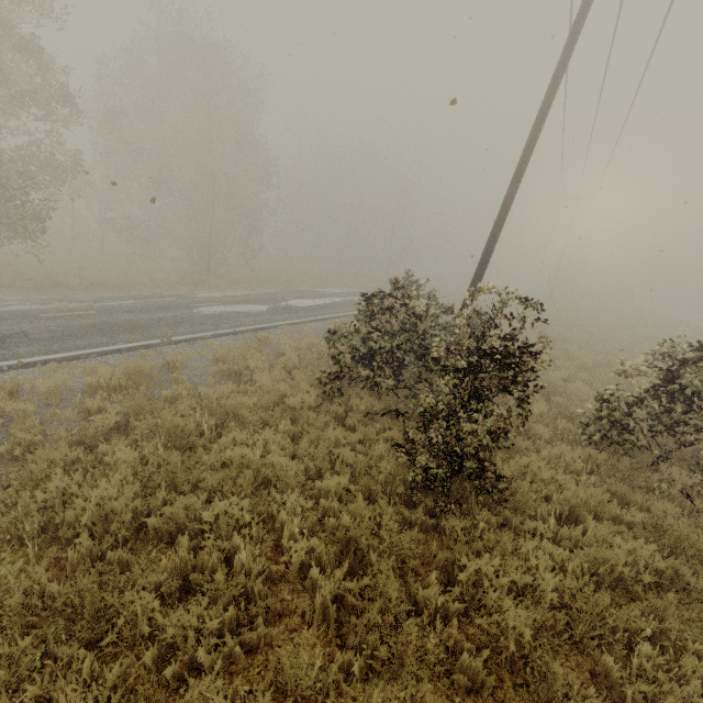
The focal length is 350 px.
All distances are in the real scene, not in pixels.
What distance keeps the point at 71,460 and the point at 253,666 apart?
4219mm

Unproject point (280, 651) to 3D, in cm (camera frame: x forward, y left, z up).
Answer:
(330, 67, -282)

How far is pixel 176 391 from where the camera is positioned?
23.5 feet

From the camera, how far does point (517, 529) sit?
202 inches

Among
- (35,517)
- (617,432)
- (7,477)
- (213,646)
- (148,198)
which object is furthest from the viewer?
(148,198)

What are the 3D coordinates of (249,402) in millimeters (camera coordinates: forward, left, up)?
(6922, 2001, -1006)

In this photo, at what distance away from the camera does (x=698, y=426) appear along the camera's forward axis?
6609 mm

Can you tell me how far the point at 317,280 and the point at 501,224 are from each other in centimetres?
2187

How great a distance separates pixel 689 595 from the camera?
4.41m

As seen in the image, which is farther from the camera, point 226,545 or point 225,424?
point 225,424

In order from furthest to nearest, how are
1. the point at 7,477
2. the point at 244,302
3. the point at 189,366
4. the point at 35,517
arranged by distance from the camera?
the point at 244,302
the point at 189,366
the point at 7,477
the point at 35,517

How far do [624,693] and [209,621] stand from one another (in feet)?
12.4

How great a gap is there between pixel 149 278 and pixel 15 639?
71.2ft

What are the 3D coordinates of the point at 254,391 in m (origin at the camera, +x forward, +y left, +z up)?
(7.89, 2.18, -0.90)

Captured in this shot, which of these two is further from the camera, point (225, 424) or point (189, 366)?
point (189, 366)

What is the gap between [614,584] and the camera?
4258 mm

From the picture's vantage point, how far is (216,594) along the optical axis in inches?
140

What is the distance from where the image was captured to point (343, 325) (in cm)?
757

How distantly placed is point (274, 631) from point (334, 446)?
133 inches

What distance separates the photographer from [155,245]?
32.0 metres

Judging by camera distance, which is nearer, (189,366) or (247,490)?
(247,490)

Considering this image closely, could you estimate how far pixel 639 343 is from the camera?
2028 cm
